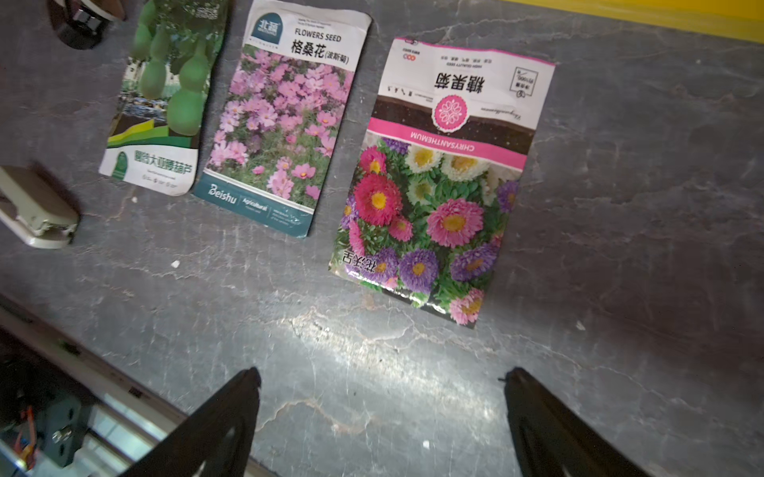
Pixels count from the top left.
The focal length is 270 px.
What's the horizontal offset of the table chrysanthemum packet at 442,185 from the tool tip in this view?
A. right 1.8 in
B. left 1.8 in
A.
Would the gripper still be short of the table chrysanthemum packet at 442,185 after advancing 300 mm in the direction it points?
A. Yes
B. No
B.
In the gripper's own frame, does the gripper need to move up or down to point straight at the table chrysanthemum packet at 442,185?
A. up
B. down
A.
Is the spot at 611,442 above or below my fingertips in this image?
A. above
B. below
B.
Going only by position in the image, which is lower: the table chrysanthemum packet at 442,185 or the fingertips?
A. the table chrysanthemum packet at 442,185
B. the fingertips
B.
